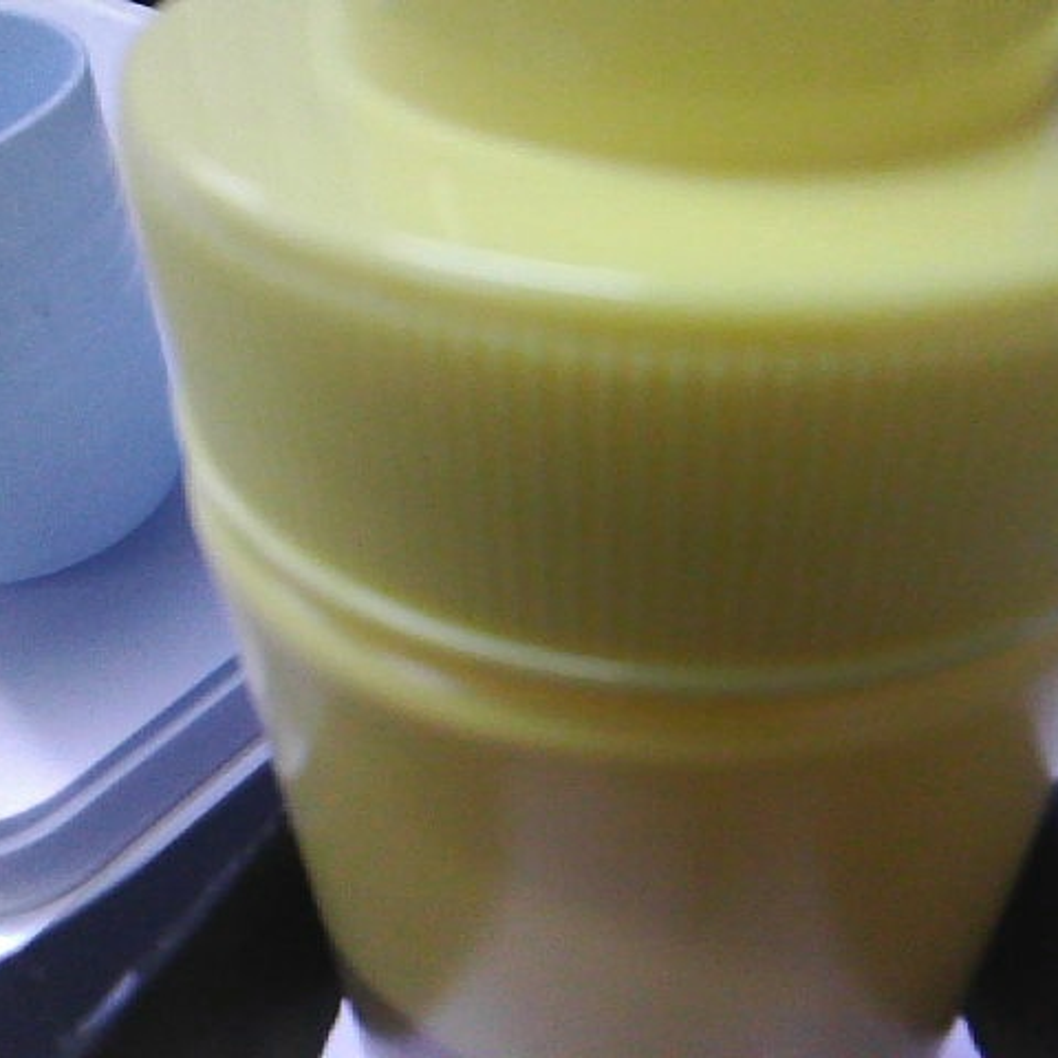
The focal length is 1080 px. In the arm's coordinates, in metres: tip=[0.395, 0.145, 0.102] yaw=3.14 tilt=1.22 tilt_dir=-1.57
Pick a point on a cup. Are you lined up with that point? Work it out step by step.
Cup: pixel (62, 450)
Where the gripper would land if lowered vertically: (673, 801)
Error right in the image ≈ -0.104 m
Error up in the image ≈ 0.082 m
Image right, in the arm's axes = (cos(yaw), sin(yaw)) = (cos(3.14), sin(3.14)) = (-1.000, 0.002)
Image up, in the arm's axes = (-sin(yaw), cos(yaw)) = (-0.002, -1.000)
Move = error right · image right + error up · image up = -0.104 · (-1.000, 0.002) + 0.082 · (-0.002, -1.000) = (0.104, -0.082) m
Target = tip + move = (0.395, 0.145) + (0.104, -0.082) = (0.499, 0.063) m
Distance to move = √(0.104² + (-0.082)²) = 0.132 m
Lined up (within 0.02 m)? 0.132 ≥ 0.02, so no
